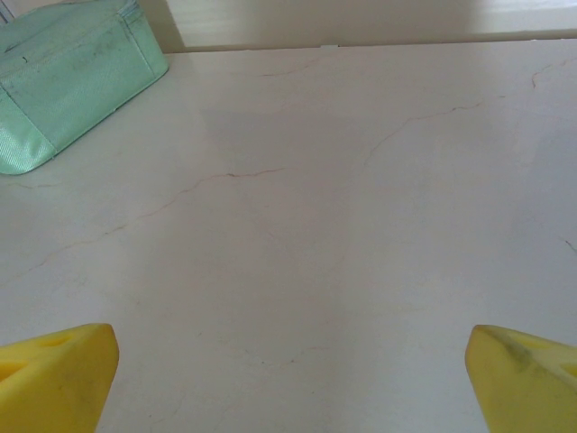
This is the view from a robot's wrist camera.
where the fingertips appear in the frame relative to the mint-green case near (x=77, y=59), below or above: below
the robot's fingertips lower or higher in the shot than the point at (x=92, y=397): higher
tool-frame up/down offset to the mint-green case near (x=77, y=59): up: 5 cm
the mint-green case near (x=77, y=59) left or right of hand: left
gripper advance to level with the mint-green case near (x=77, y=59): 34 cm
